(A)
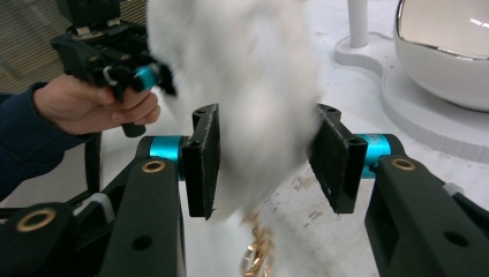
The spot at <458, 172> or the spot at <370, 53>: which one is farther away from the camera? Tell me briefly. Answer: the spot at <370, 53>
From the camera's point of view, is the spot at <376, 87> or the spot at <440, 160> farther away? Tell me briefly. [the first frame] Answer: I'd go with the spot at <376, 87>.
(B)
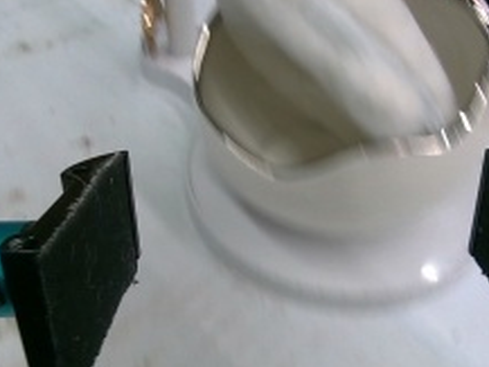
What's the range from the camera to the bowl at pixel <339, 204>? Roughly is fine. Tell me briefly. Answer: 187 mm.
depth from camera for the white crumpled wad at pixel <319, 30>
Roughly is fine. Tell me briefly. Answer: Maybe 158 mm.
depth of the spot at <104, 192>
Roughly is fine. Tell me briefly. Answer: I'd say 94 mm.
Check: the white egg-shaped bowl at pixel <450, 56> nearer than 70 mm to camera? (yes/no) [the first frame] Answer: No.
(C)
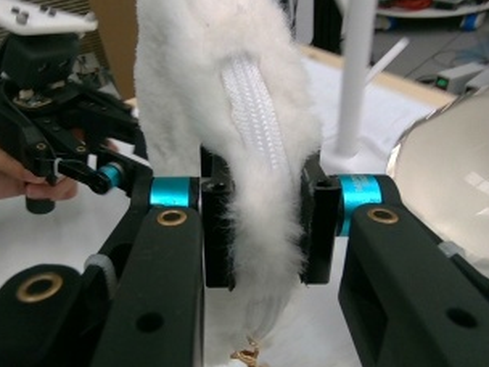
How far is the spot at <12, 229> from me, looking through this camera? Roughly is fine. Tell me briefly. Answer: 328 mm from the camera.
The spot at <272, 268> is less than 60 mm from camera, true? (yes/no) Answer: No.
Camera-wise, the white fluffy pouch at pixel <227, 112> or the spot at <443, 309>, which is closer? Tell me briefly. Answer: The spot at <443, 309> is the nearer one.
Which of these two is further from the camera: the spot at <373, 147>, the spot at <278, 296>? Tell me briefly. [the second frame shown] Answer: the spot at <278, 296>
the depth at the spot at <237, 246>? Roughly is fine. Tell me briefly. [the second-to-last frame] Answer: The camera is 230 mm from the spot at <237, 246>.
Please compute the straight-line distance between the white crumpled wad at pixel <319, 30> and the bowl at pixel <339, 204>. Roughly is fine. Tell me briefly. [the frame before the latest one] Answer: Just about 65 mm.
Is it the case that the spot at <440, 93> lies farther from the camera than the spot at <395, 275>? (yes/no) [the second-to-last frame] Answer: No.
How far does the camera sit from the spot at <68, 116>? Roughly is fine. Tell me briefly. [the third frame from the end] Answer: The camera is 272 mm from the spot at <68, 116>.
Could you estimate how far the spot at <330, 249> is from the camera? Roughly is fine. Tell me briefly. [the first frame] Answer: I'd say 159 mm.
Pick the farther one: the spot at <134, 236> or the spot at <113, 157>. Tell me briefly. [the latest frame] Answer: The more distant is the spot at <113, 157>.
